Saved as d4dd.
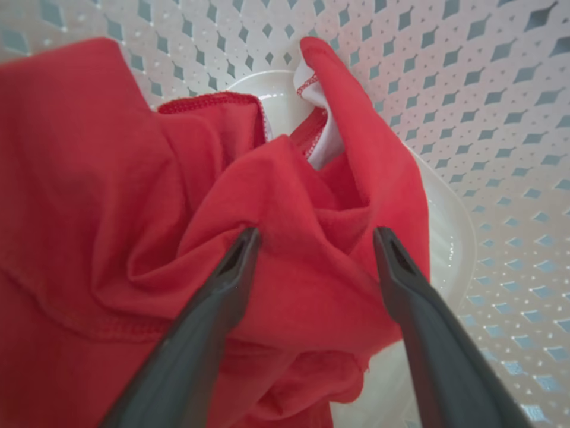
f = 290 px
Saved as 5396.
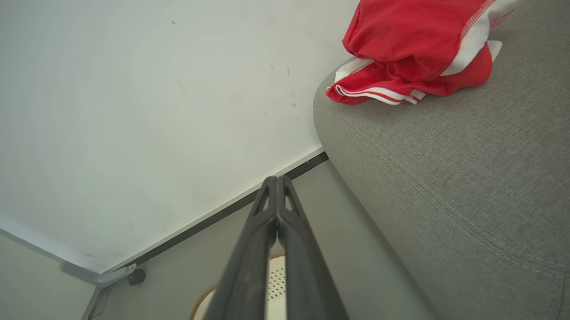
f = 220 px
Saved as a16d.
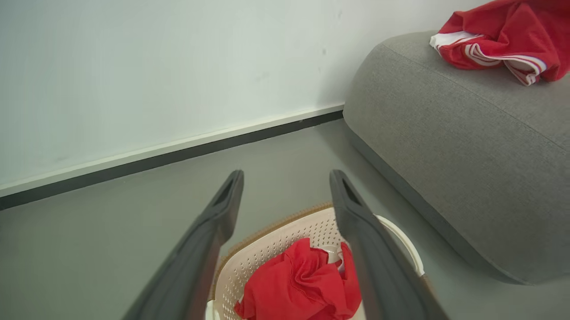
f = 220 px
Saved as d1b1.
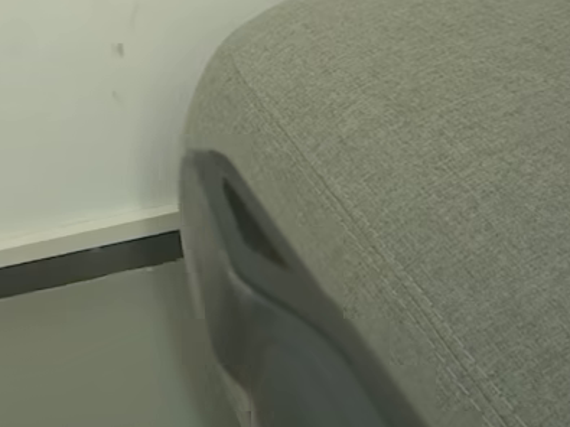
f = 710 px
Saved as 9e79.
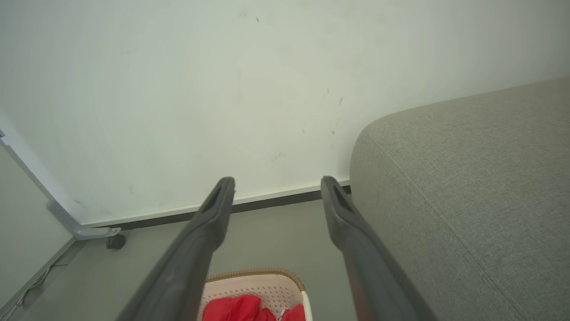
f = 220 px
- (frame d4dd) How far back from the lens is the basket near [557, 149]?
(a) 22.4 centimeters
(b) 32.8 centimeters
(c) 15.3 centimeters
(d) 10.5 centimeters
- (d)
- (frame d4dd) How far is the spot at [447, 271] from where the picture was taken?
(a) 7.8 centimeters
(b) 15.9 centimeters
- (b)
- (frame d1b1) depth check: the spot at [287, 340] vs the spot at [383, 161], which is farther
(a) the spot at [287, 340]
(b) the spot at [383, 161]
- (b)
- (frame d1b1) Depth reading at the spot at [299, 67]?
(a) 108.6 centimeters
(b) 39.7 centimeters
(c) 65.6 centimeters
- (b)
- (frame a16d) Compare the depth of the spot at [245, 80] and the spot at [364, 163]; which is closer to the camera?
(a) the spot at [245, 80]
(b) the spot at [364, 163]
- (a)
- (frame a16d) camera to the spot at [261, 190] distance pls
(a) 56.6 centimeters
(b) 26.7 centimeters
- (a)
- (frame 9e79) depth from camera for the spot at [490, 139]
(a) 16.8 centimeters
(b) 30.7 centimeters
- (b)
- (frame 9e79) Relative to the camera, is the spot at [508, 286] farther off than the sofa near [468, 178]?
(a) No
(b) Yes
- (a)
